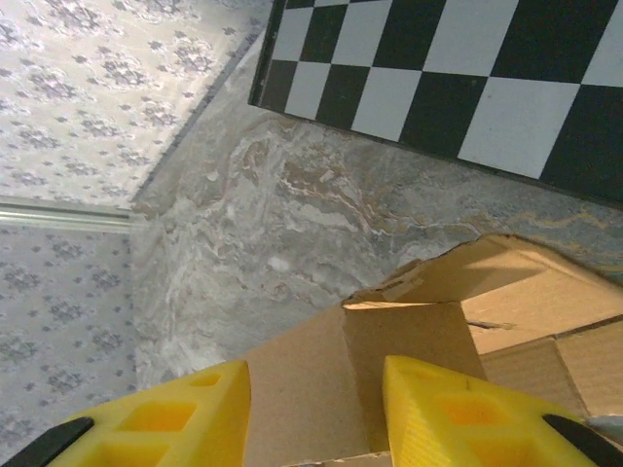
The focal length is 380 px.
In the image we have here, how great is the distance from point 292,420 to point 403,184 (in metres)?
0.186

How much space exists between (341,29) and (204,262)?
1.044 ft

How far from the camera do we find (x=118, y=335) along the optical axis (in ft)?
2.251

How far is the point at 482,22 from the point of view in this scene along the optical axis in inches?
7.22

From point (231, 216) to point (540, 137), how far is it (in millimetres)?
334

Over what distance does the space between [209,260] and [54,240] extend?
415mm

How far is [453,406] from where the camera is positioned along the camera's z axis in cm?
7.2

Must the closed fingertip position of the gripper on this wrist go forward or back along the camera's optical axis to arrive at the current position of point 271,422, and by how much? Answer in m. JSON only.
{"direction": "forward", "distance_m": 0.028}

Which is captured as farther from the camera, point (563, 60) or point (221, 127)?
point (221, 127)

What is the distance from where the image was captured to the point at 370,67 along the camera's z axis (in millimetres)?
236

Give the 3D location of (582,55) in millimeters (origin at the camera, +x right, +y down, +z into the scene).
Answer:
(108, -71, 151)

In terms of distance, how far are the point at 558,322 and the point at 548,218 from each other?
55 millimetres

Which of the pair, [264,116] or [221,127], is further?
[221,127]

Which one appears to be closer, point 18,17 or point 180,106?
point 18,17

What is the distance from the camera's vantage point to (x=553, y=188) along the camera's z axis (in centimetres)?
15.9

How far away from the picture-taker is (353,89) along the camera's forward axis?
0.807 feet

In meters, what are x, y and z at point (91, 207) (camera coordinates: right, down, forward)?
(-0.427, -0.051, 0.727)

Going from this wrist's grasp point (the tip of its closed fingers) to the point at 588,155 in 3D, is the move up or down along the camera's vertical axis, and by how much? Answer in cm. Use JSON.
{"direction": "up", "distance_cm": 6.6}

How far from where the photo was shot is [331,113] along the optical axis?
0.261 meters

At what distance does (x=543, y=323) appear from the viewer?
0.165 meters

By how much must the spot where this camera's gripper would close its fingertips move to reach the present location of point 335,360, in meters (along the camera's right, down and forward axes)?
(0.005, -0.002, 0.008)

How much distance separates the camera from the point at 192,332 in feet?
1.603

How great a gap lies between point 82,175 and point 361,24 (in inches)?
22.68

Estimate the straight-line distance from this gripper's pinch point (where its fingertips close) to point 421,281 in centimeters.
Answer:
3.6

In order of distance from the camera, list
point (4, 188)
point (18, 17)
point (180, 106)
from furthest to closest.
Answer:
1. point (4, 188)
2. point (180, 106)
3. point (18, 17)

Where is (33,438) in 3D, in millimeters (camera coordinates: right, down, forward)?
(-417, 305, 562)

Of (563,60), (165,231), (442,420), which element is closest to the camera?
(442,420)
